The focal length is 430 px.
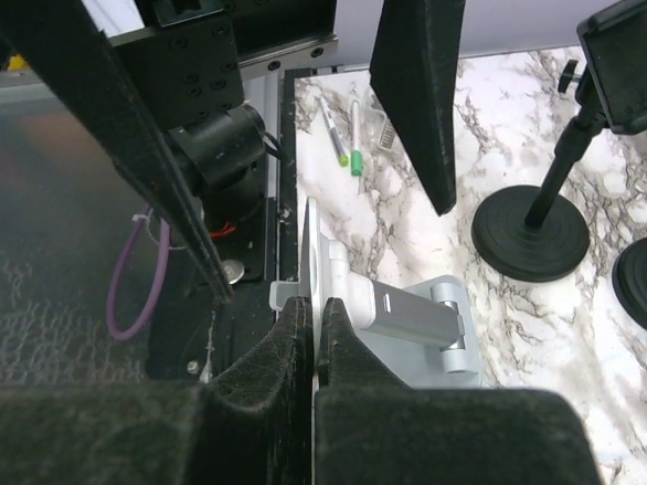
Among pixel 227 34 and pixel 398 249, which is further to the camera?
pixel 398 249

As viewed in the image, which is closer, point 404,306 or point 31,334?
point 404,306

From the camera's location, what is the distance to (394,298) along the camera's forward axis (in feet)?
0.583

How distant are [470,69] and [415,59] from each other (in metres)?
0.506

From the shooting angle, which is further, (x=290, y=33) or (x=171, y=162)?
(x=290, y=33)

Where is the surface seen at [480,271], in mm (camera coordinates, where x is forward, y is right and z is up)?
(423, 156, -28)

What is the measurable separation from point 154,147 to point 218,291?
0.053m

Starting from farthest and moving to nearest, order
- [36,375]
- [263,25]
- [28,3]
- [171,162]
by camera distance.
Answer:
[36,375]
[263,25]
[171,162]
[28,3]

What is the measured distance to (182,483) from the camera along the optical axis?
3.2 centimetres

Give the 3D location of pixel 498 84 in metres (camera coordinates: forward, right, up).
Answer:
(0.569, 0.233, 0.210)

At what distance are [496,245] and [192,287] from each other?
31.0cm

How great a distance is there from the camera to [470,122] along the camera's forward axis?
537mm

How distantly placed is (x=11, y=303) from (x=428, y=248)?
0.446m

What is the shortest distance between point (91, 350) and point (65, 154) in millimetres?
303

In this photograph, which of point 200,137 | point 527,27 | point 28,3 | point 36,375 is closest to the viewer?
point 28,3

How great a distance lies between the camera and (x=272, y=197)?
508mm

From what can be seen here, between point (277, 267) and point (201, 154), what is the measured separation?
0.142 metres

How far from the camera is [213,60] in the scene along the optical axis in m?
0.160

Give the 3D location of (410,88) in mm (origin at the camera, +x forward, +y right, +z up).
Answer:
(162, 33, 57)

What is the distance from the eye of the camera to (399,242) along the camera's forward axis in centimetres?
45.3

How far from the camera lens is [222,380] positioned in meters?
0.078

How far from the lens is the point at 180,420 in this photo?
32 millimetres

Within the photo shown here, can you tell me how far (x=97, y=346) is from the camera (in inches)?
16.77
